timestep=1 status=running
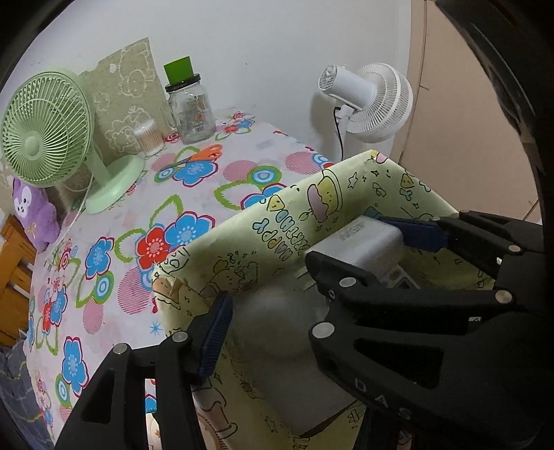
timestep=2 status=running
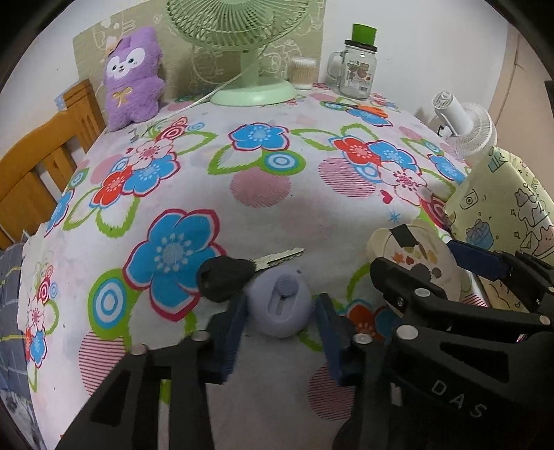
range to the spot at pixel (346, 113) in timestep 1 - 530mm
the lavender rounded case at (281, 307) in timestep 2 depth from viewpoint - 115mm
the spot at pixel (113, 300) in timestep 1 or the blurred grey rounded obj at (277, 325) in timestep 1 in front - the blurred grey rounded obj at (277, 325) in timestep 1
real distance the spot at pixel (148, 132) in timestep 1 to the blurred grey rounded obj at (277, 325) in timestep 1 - 453mm
